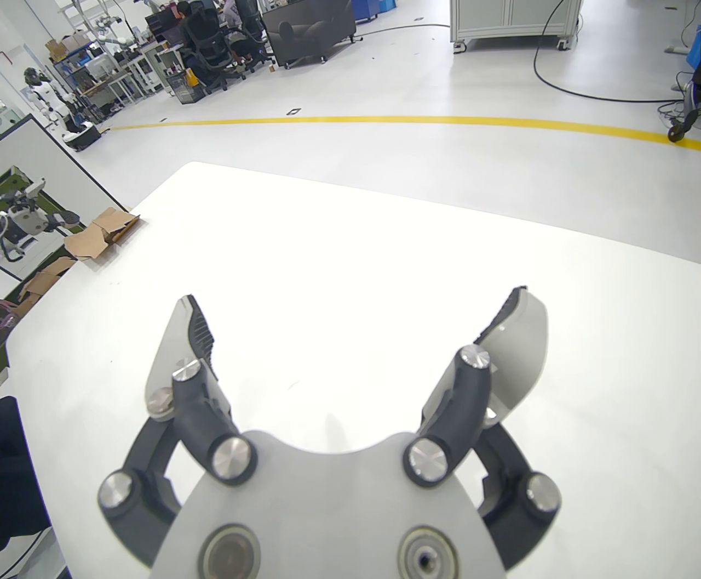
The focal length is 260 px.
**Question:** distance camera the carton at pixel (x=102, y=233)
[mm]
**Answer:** about 565 mm

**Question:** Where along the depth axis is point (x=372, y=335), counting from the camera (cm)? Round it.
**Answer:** about 28 cm

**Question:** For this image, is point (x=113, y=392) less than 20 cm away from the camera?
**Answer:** no

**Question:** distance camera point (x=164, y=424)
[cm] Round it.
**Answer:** about 7 cm

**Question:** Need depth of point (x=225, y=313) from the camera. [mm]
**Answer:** about 362 mm

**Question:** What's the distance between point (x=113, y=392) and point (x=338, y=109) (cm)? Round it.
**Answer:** about 242 cm

